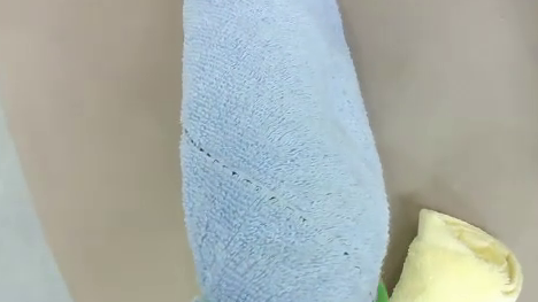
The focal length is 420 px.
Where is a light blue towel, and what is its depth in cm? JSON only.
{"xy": [286, 203], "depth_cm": 11.4}
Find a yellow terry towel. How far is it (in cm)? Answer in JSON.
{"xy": [462, 278], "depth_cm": 20.1}
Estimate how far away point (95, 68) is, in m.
0.248
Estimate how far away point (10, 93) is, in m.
0.261
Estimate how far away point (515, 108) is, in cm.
22.6
